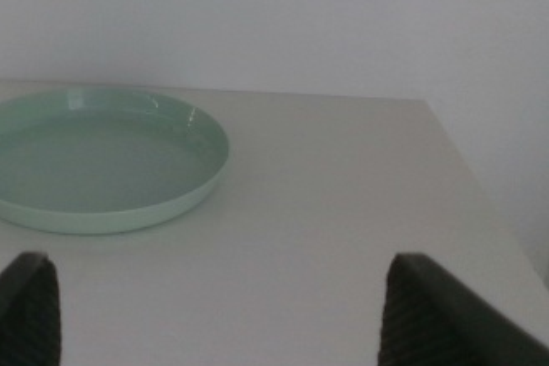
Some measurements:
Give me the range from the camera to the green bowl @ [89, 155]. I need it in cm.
about 53.9 cm
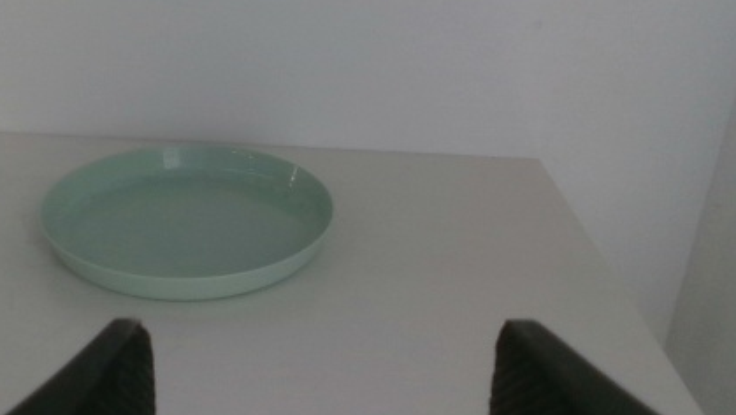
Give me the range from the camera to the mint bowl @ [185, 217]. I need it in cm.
about 53.7 cm
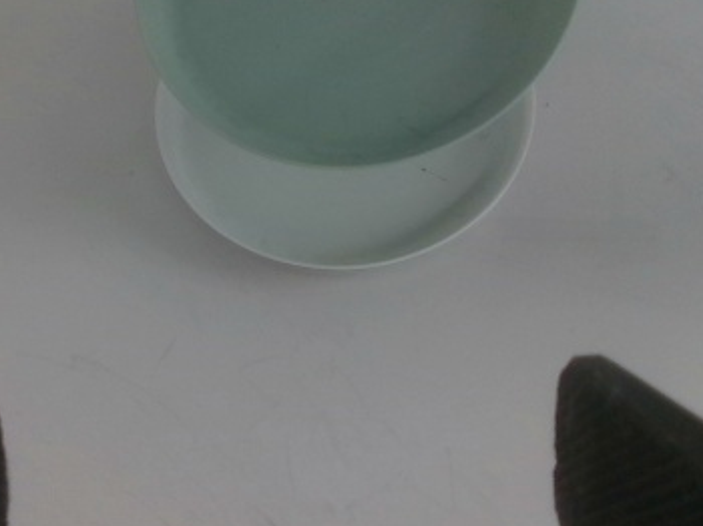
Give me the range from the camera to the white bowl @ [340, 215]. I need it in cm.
about 44.6 cm
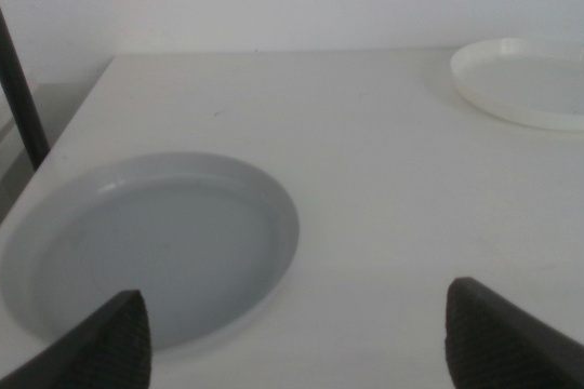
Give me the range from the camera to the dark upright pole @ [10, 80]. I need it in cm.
about 39.0 cm
